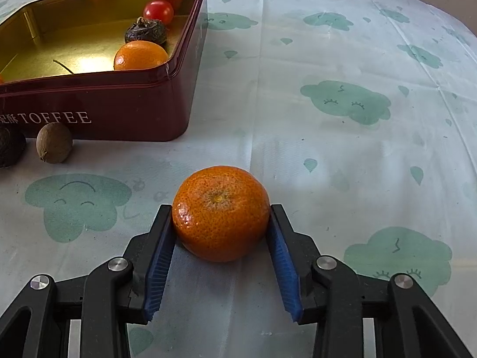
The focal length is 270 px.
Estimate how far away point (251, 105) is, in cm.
17.9
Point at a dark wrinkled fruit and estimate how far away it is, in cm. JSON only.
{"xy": [1, 144], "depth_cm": 13.7}
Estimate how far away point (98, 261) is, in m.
0.113
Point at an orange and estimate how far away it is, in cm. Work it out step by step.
Location: (219, 205)
Edge pixels: (172, 214), (268, 214)
Span in pixels = 268 − 172 = 96 px
Physical span ≈ 3.9 cm
Depth = focal length × physical span / span in pixels = 270 × 3.9 / 96 = 11.0 cm
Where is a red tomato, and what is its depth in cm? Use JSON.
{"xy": [159, 10], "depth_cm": 23.6}
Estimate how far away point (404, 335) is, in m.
0.043
